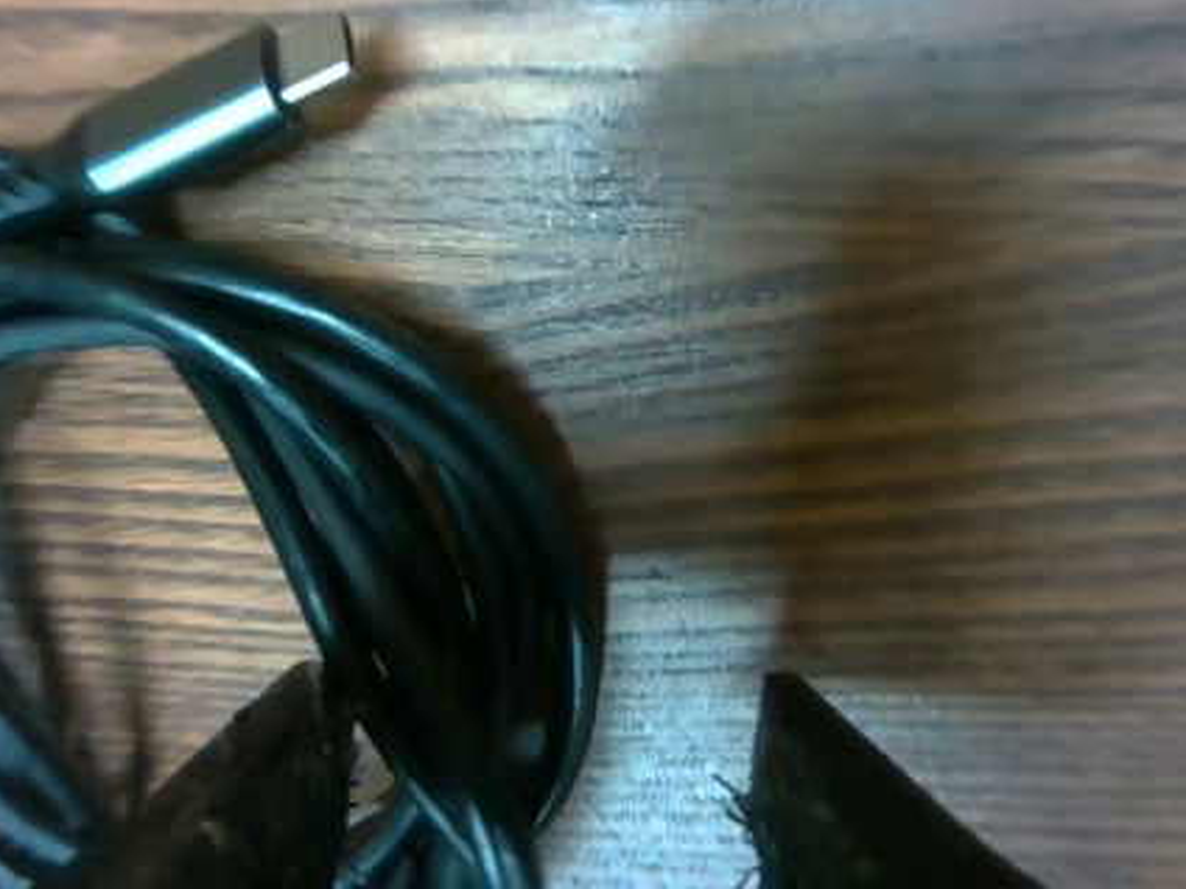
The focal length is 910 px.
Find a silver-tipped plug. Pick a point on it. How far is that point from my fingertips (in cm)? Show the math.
Where the fingertips would meet: at (563, 715), depth ≈ 9.5 cm
Silver-tipped plug: at (216, 107), depth ≈ 9.3 cm
Ahead = object depth - fingertip depth = 9.3 - 9.5 = -0.2 cm
Right of the fingertips ≈ -3.6 cm
Down from the fingertips ≈ -6.3 cm
Total distance = sqrt(ahead^2 + right^2 + down^2) = sqrt((-0.2)^2 + (-3.6)^2 + (-6.3)^2) = 7.3 cm
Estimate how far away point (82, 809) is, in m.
0.122
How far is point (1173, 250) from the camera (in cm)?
8.6
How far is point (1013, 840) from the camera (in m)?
0.104
